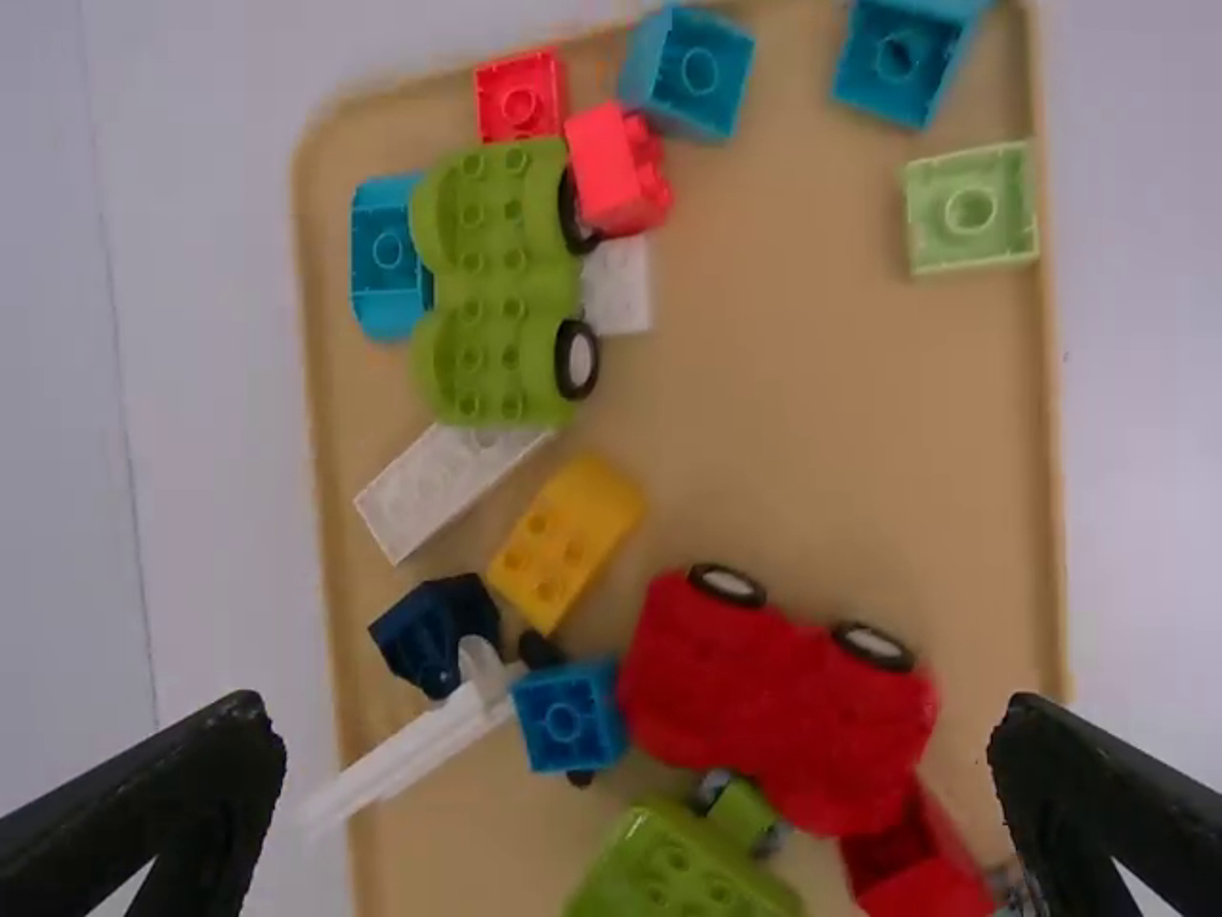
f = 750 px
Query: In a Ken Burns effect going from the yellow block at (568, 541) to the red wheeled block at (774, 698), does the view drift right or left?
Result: right
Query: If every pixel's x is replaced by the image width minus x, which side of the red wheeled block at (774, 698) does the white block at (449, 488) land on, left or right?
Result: right
